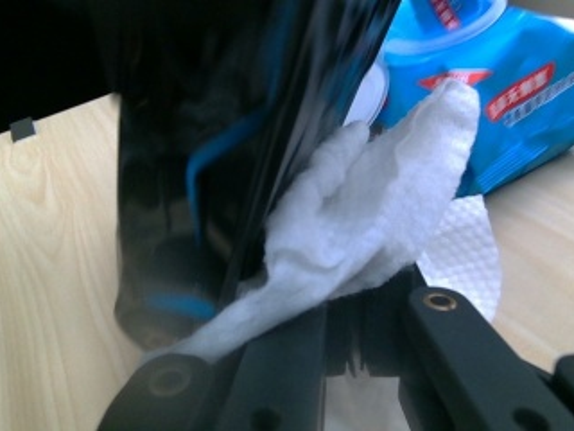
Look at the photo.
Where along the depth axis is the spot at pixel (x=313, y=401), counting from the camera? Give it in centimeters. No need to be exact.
Around 5 centimeters.
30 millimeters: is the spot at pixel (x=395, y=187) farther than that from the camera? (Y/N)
Y
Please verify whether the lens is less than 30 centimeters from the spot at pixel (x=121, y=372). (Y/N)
Y
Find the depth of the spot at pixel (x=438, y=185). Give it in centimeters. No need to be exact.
Around 8 centimeters.
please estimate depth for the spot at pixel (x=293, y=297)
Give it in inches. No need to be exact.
Its depth is about 3 inches.
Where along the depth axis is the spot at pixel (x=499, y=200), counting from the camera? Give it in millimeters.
The camera is 215 millimeters from the spot at pixel (x=499, y=200).
